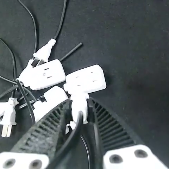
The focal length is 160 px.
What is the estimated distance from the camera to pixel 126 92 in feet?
0.66

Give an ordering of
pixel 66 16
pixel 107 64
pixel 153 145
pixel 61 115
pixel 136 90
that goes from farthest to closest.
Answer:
pixel 66 16, pixel 107 64, pixel 136 90, pixel 153 145, pixel 61 115

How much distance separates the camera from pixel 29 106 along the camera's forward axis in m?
0.22

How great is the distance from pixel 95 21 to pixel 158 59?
0.11 m

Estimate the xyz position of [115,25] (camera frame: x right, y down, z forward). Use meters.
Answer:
(0.046, -0.087, 0.233)

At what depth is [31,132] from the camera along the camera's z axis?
0.10 metres

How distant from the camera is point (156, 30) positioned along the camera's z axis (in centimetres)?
21.4

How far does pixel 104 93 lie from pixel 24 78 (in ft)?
0.38

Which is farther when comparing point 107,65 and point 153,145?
point 107,65

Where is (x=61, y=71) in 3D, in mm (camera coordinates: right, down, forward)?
(-31, -18, 214)

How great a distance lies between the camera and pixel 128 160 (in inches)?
2.94

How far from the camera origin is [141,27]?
0.725 ft

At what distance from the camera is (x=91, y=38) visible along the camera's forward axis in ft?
0.78

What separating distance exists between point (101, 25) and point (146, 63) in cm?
8.8

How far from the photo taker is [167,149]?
174 mm

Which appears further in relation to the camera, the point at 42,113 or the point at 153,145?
the point at 42,113

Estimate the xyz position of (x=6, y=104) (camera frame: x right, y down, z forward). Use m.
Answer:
(-0.112, 0.029, 0.236)

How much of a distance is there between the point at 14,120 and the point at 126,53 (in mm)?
178

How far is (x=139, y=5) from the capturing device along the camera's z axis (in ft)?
0.76

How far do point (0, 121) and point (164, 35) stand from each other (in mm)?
258

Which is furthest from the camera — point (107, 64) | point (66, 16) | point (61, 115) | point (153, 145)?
point (66, 16)

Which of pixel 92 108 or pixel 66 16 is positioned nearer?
pixel 92 108

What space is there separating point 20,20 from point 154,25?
22.2cm
